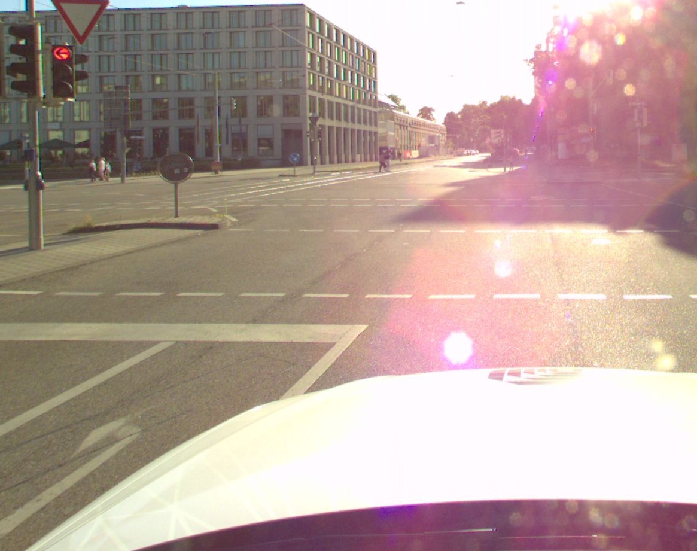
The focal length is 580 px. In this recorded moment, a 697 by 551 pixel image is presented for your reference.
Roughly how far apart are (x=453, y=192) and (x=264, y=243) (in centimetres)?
1122

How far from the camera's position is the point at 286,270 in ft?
27.8

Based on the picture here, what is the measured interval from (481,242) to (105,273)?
524 cm

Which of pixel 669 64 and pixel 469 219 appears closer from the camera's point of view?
pixel 469 219

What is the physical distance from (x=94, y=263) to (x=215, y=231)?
10.1ft

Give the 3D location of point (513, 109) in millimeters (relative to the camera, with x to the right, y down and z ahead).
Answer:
(20501, -20399, 70399)

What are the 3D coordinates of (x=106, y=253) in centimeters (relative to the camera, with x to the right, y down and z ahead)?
(-348, -44, 1048)

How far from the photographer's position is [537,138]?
220 feet

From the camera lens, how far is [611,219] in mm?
12064

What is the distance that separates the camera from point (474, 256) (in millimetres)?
8560

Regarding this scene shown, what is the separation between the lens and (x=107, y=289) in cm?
798

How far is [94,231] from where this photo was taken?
44.9 ft

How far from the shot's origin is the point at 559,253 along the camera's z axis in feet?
27.5

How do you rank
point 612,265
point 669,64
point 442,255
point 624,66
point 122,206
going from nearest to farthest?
point 612,265 → point 442,255 → point 122,206 → point 669,64 → point 624,66

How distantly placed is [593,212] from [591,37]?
107 ft

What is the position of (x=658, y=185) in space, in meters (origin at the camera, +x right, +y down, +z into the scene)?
(11.61, -3.05, 19.96)

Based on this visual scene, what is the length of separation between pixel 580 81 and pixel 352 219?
36316 millimetres

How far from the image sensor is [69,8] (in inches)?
403

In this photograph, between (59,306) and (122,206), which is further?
(122,206)

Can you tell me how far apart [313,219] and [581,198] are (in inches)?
330

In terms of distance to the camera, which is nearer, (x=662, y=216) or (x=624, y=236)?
(x=624, y=236)

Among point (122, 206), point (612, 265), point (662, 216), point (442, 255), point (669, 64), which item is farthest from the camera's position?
point (669, 64)

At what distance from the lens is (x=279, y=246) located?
10282mm
